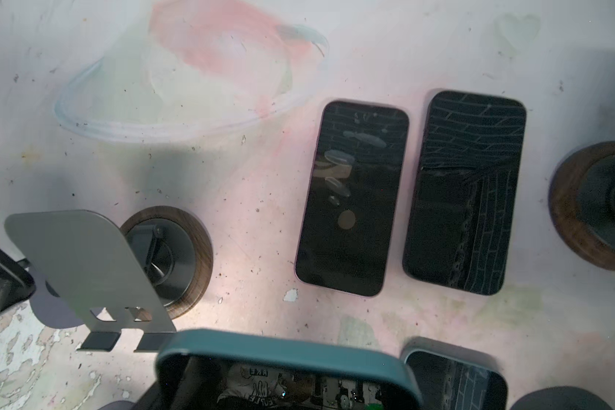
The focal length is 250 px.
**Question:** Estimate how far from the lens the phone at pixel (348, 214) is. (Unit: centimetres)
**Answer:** Estimated at 20.5 centimetres.

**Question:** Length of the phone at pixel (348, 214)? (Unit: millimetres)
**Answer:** Roughly 147 millimetres.

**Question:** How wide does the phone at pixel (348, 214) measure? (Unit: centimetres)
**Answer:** 7.0 centimetres

